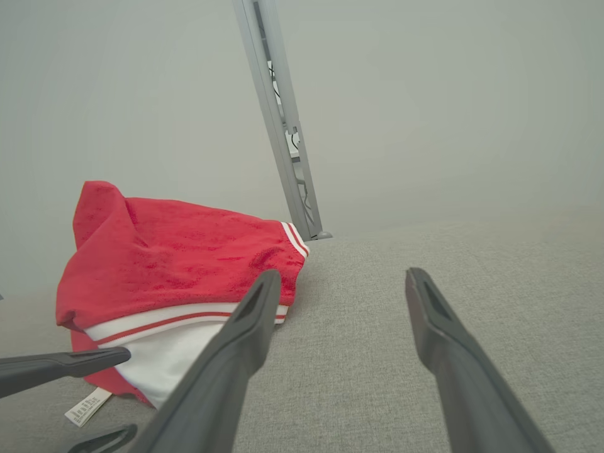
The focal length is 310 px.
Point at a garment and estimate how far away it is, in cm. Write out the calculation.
Position in the image: (167, 263)
Edges: (153, 404), (197, 205)
Size in the image = √((197 - 153)² + (404 - 205)²) = 204 px
Physical size ≈ 17.5 cm
Distance from the camera = focal length × physical size / size in the image = 310 × 17.5 / 204 = 26.6 cm
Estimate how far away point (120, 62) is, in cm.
61.4
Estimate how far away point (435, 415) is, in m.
0.193
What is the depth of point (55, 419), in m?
0.235
